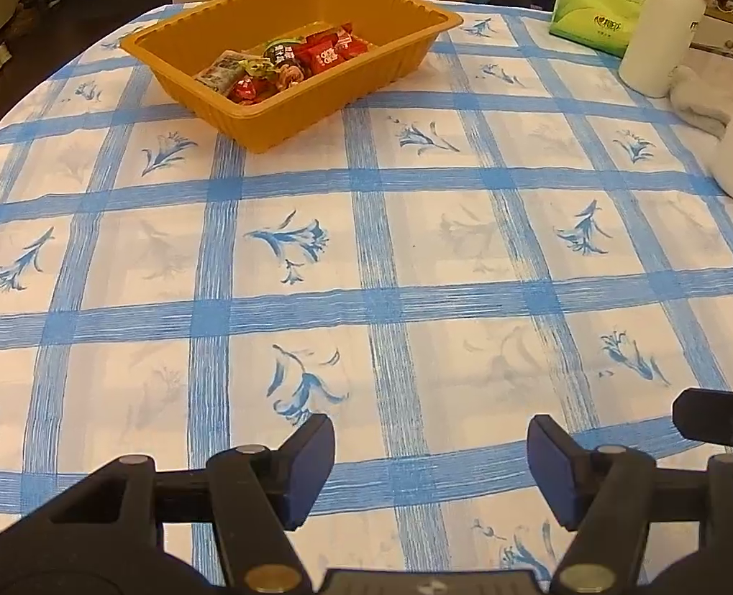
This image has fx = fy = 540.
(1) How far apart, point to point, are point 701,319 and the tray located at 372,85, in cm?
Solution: 35.6
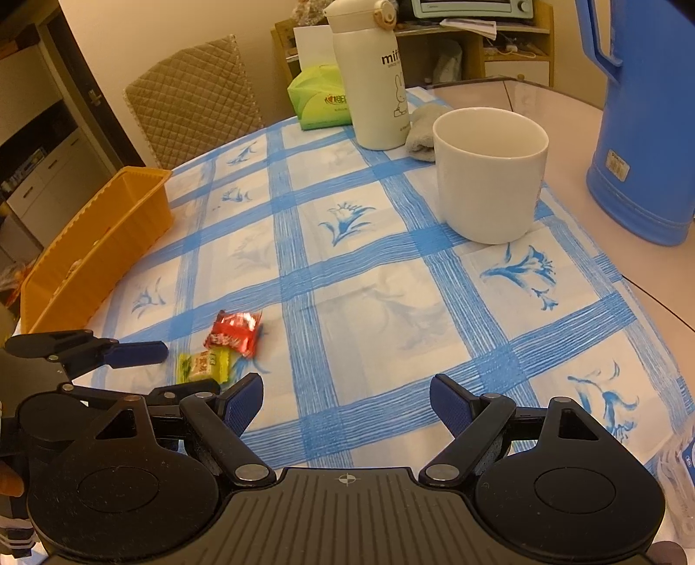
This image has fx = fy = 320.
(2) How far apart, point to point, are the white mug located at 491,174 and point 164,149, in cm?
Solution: 115.6
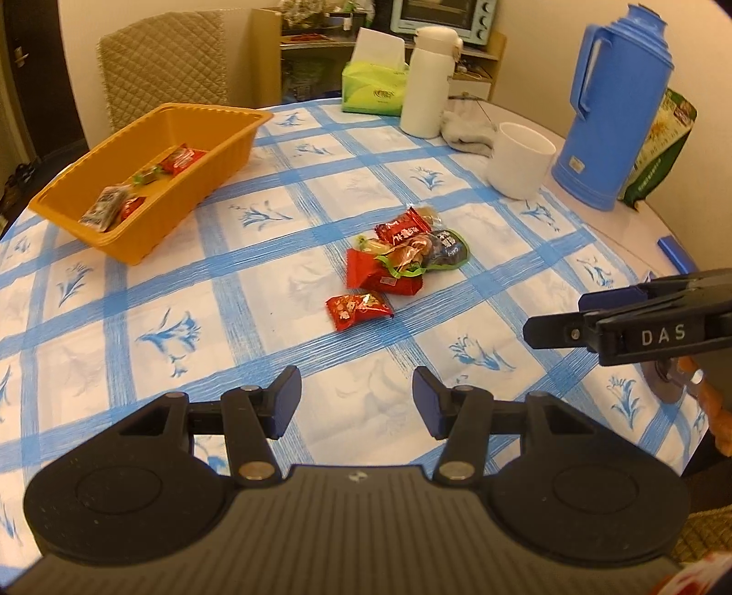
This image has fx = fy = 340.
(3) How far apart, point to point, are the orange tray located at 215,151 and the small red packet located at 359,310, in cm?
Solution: 22.2
